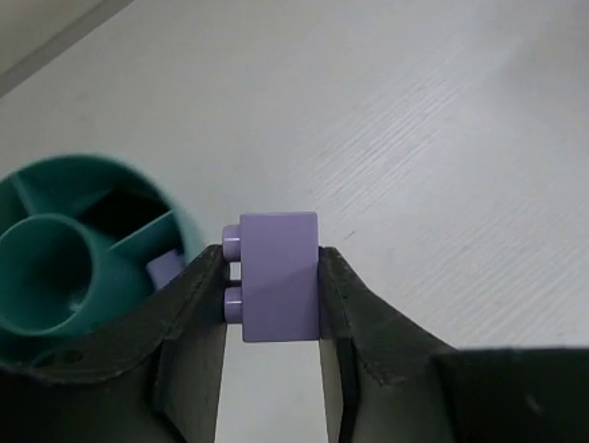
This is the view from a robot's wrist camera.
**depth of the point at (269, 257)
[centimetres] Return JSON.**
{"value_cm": 13.2}

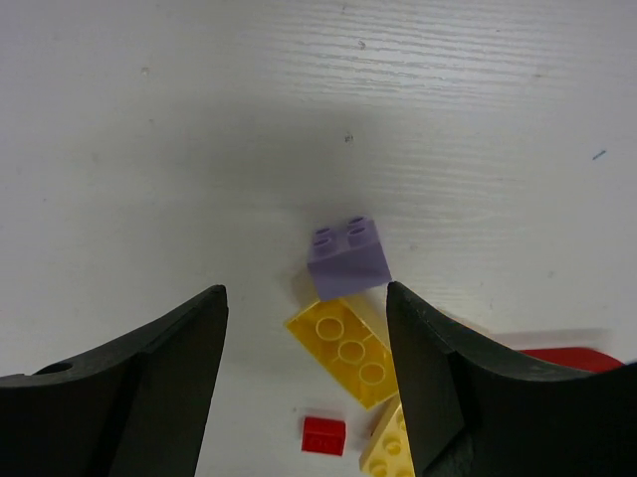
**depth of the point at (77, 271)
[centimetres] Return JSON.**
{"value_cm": 20.3}

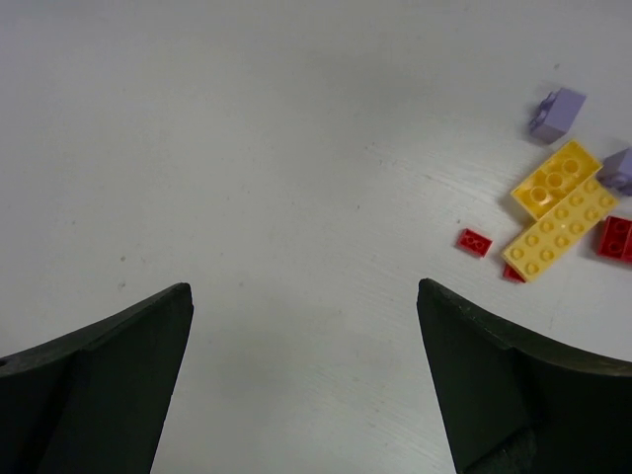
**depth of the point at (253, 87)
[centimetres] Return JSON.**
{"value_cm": 37.2}

